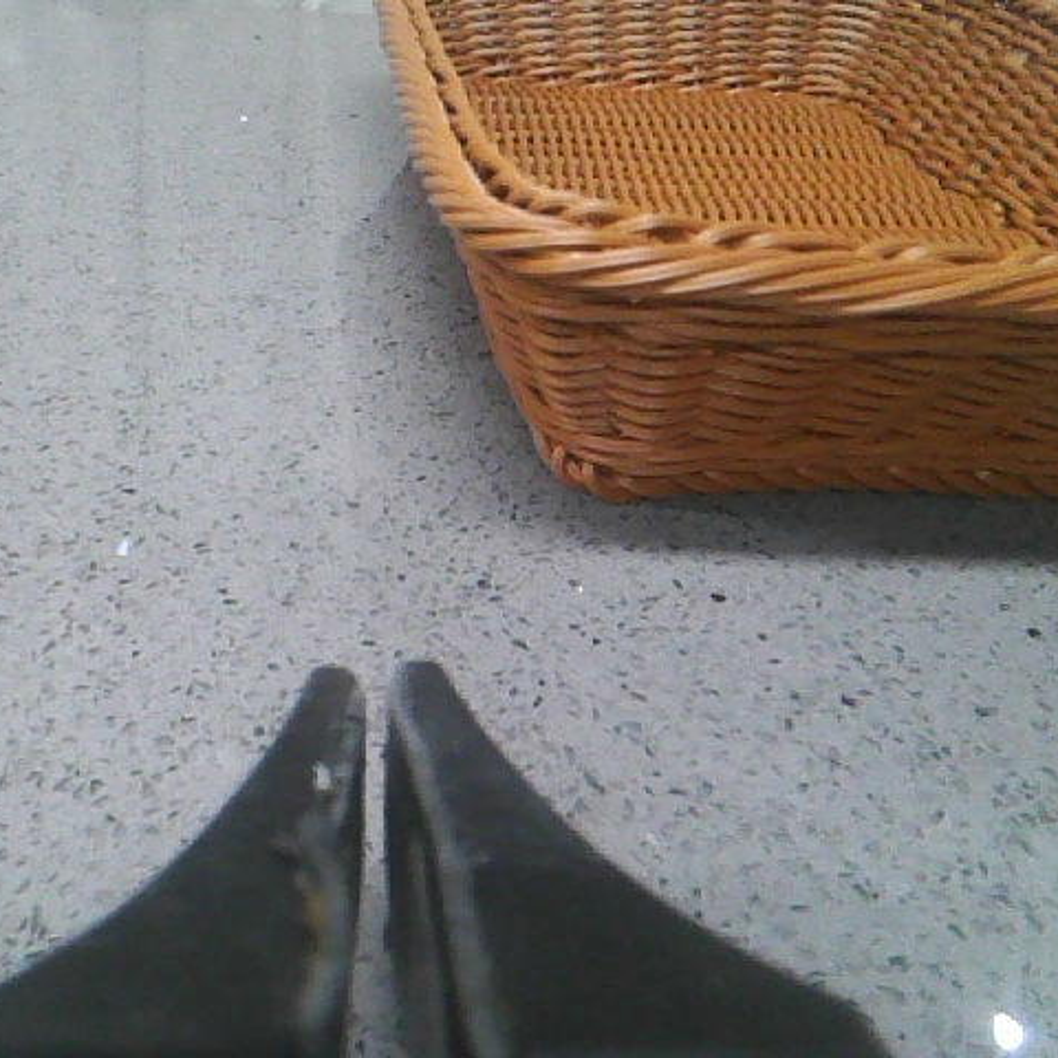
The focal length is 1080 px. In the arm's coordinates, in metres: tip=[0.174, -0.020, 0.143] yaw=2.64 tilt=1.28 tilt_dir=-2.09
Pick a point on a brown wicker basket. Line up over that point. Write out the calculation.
Brown wicker basket: at (728, 331)
Spot straight below the gripper: (336, 981)
Gap right in the image ≈ 0.058 m
Gap up in the image ≈ 0.086 m
Image right, in the arm's axes = (cos(yaw), sin(yaw)) = (cos(2.64), sin(2.64)) = (-0.877, 0.481)
Image up, in the arm's axes = (-sin(yaw), cos(yaw)) = (-0.481, -0.877)
Move = gap right × image right + gap up × image up = 0.058 × (-0.877, 0.481) + 0.086 × (-0.481, -0.877) = (-0.092, -0.048) m
Target = tip + move = (0.174, -0.020) + (-0.092, -0.048) = (0.082, -0.068) m
Length of the move = √((-0.092)² + (-0.048)²) = 0.104 m
Already lined up (within 0.02 m)? 0.104 ≥ 0.02, so no
